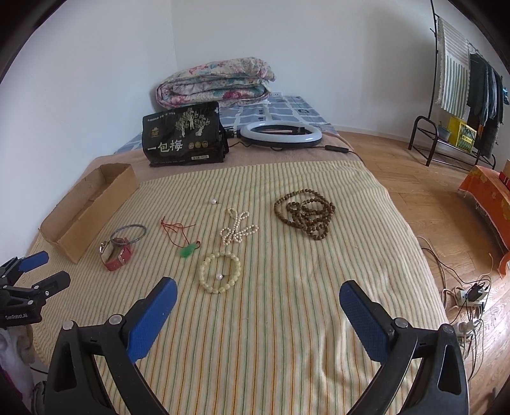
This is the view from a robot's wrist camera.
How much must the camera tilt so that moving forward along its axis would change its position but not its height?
Roughly 40 deg.

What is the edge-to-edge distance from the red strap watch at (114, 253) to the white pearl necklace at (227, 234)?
Roughly 153 mm.

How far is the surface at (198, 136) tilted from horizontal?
Roughly 63 deg.

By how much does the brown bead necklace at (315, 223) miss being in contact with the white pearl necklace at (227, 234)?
Roughly 40 mm.

